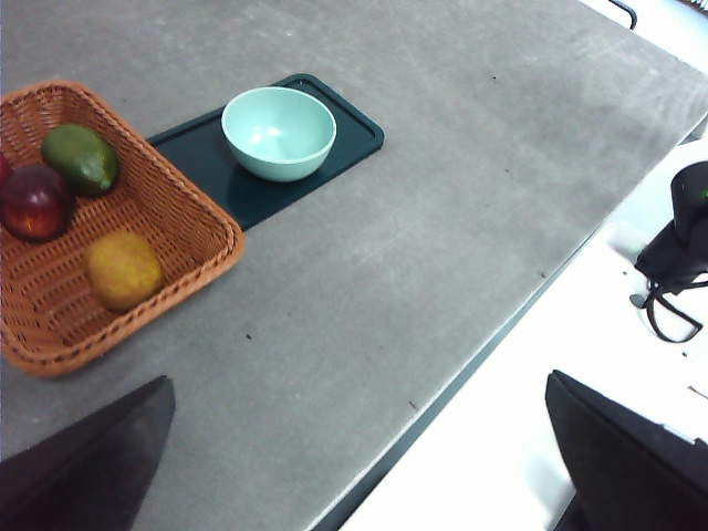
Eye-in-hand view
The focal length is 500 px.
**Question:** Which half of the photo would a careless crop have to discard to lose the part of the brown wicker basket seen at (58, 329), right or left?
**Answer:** left

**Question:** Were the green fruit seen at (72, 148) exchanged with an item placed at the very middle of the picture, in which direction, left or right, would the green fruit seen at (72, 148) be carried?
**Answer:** right

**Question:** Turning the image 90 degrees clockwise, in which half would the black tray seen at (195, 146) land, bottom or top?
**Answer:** top

